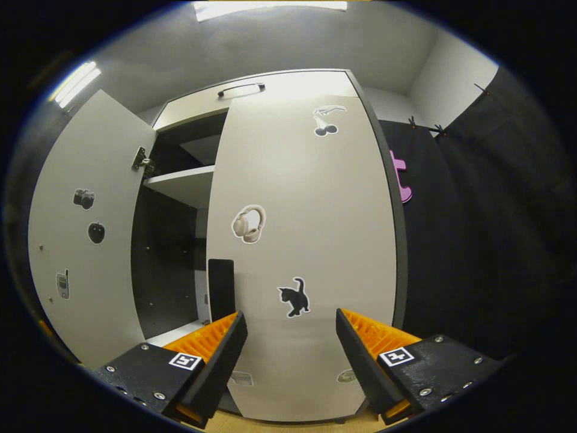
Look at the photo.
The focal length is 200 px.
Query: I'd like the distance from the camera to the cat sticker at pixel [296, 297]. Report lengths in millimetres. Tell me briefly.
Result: Somewhere near 225 mm.
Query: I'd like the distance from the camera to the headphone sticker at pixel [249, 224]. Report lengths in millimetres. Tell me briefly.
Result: Somewhere near 256 mm.
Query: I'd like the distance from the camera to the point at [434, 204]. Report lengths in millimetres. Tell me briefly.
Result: Somewhere near 654 mm.
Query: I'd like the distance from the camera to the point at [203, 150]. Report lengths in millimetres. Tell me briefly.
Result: Somewhere near 537 mm.
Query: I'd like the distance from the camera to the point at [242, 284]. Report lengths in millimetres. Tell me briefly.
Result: Somewhere near 236 mm.
